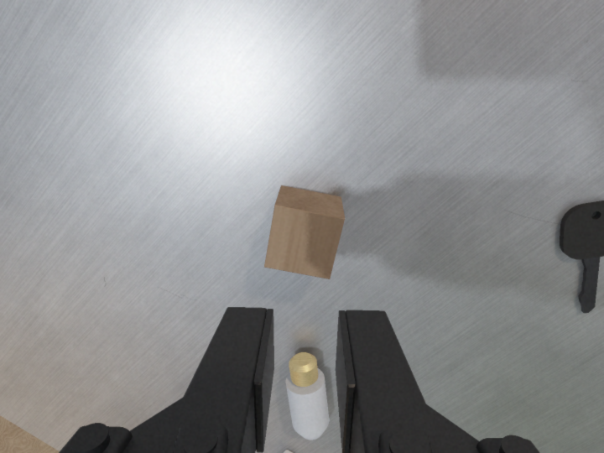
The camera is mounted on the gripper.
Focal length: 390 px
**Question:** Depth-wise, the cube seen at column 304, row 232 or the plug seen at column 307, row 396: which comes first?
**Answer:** the cube

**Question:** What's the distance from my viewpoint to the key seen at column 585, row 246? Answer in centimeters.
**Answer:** 18.4 centimeters

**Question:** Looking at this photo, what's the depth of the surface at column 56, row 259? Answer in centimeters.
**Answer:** 20.1 centimeters

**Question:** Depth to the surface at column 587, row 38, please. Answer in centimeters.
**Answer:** 15.4 centimeters

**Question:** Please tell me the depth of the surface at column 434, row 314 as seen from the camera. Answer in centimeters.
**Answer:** 20.5 centimeters

